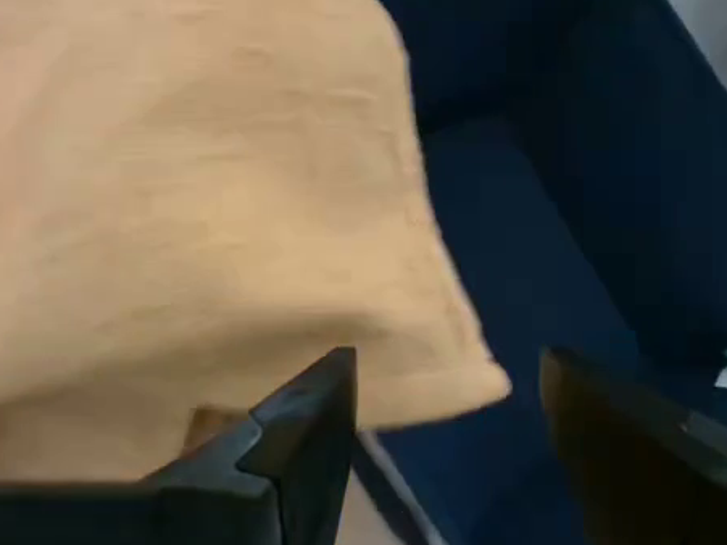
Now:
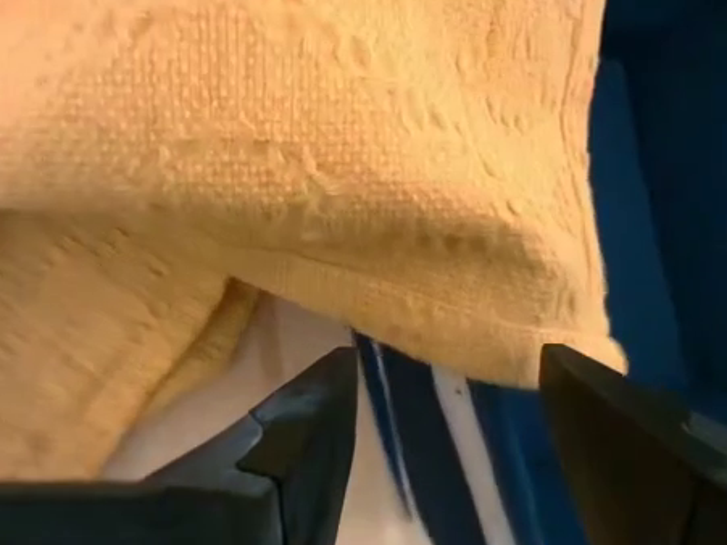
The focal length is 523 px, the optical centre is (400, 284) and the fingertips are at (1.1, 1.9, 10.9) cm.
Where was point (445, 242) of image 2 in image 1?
[309, 338]
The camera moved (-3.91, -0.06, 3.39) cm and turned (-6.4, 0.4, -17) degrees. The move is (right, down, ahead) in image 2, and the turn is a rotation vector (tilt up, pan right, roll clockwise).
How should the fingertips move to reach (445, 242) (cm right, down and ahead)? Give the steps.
In image 1: (309, 338)
Lens distortion: small
With the camera's turn undone = (309, 338) rotated by (6.4, -0.4, 17) degrees = (302, 251)
Shift in x = 302 - 445 = -143 px
Pixels from centre = 302 - 400 = -98 px
Depth = (focal length * move right - pixels from centre * move ahead) / shift = (523 * (-3.91) - (-98) * 3.39) / (-143) = (-2044.93 - (-332.22)) / (-143) = -1712.71 / (-143) = 12.0 cm
Right of the camera = (x - centre x) * depth / focal length = (445 - 400) * 12.0 / 523 = 1.0 cm
Down from the camera = (y - centre y) * depth / focal length = (242 - 284) * 12.0 / 523 = -1.0 cm
From the fingertips = (right, down, depth) - fingertips = (1.0, -1.0, 12.0) - (1.1, 1.9, 10.9) = (-0.1, -2.9, 1.1) cm
Between the fingers? no
